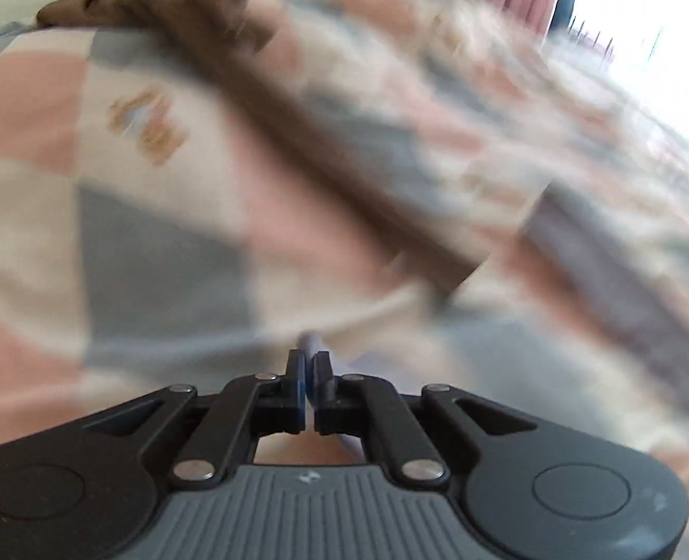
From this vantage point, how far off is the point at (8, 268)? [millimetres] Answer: I'd say 196 millimetres.
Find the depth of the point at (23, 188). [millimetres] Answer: Roughly 209 millimetres.
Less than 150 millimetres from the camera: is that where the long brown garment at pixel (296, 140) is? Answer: No
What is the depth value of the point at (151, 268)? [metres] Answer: 0.230 metres or so.
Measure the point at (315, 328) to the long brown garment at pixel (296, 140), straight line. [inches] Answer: About 6.1 inches.
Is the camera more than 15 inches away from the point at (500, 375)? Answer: No
